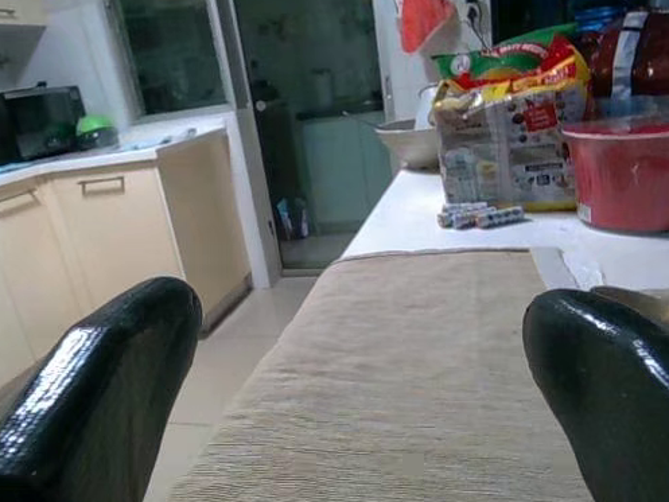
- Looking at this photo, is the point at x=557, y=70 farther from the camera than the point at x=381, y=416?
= Yes.
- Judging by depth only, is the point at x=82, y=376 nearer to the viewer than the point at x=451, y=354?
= Yes.
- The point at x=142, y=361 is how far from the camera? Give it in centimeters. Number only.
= 7.6
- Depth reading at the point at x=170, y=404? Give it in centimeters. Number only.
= 9.1
